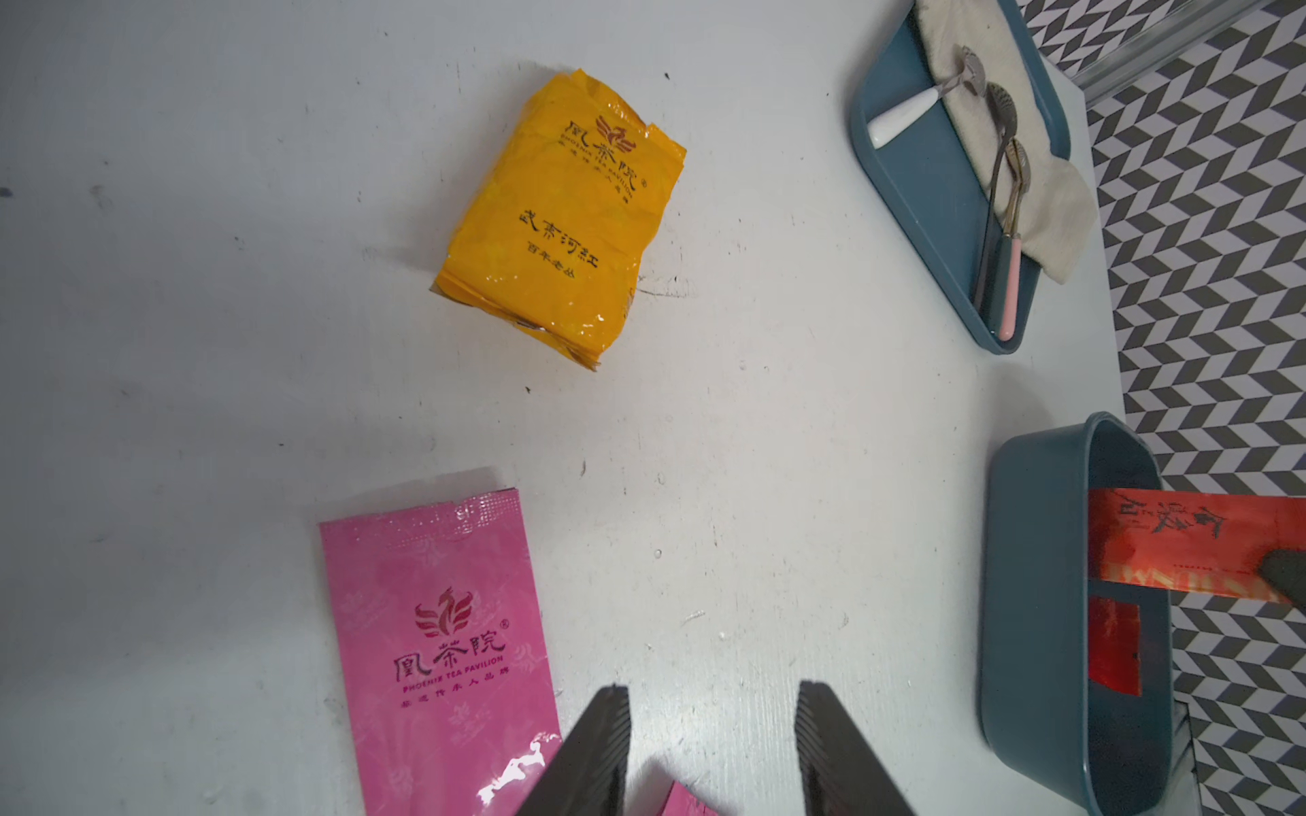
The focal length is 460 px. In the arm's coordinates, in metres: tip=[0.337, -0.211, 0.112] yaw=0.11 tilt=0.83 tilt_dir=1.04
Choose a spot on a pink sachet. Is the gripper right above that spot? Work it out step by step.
Pink sachet: at (428, 570)
Spot straight below the gripper: (547, 605)
Error right in the picture ≈ -0.038 m
Error up in the picture ≈ 0.013 m
Picture right, in the arm's axes = (cos(yaw), sin(yaw)) = (cos(0.11), sin(0.11)) = (0.994, 0.110)
Picture up, in the arm's axes = (-sin(yaw), cos(yaw)) = (-0.110, 0.994)
Move = error right × picture right + error up × picture up = -0.038 × (0.994, 0.110) + 0.013 × (-0.110, 0.994) = (-0.039, 0.009) m
Target = tip + move = (0.337, -0.211) + (-0.039, 0.009) = (0.298, -0.202) m
Distance to move = √((-0.039)² + 0.009²) = 0.040 m
Lined up (within 0.02 m)? 0.040 ≥ 0.02, so no
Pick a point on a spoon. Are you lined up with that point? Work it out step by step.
Spoon: at (891, 123)
Spot straight below the gripper: (547, 605)
Error right in the picture ≈ 0.212 m
Error up in the picture ≈ 0.262 m
Picture right, in the arm's axes = (cos(yaw), sin(yaw)) = (cos(0.11), sin(0.11)) = (0.994, 0.110)
Picture up, in the arm's axes = (-sin(yaw), cos(yaw)) = (-0.110, 0.994)
Move = error right × picture right + error up × picture up = 0.212 × (0.994, 0.110) + 0.262 × (-0.110, 0.994) = (0.182, 0.284) m
Target = tip + move = (0.337, -0.211) + (0.182, 0.284) = (0.519, 0.073) m
Distance to move = √(0.182² + 0.284²) = 0.337 m
Lined up (within 0.02 m)? 0.337 ≥ 0.02, so no
